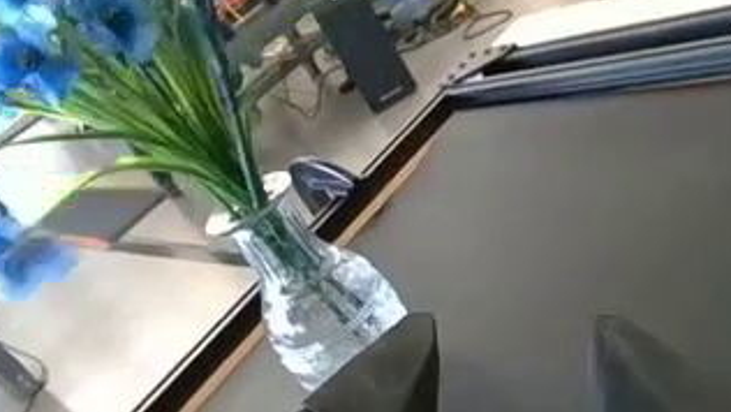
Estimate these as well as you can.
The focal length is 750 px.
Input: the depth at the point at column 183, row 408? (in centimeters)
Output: Maybe 53 cm.
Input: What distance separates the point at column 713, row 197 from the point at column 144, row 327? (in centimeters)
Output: Around 303 cm.
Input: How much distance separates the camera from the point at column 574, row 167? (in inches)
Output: I'd estimate 20 in.
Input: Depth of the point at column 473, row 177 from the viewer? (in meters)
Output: Its depth is about 0.58 m.
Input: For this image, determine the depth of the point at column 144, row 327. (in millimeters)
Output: Estimated at 3190 mm.
